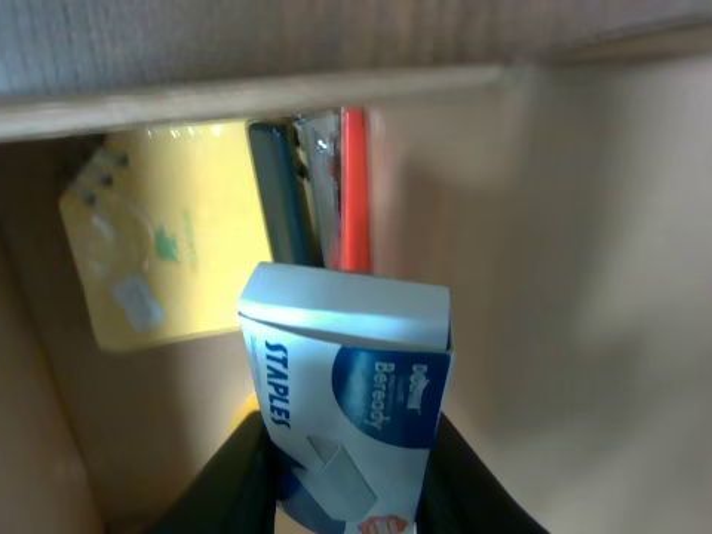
Relative to the camera, the point at 291,414 sits at a depth of 7.5cm.
In the real scene, the point at 355,180 and the point at 278,67 are separated by 4.9cm, point to point.
The range from the camera to the point at 355,180 is 17.0cm.
The image puts the point at 278,67 at a depth of 17.1cm.
The point at 80,420 is at a depth of 19.2cm.
The depth of the point at 212,404 is 20.9cm.
By my estimate, the point at 63,218 is 15.4cm from the camera.
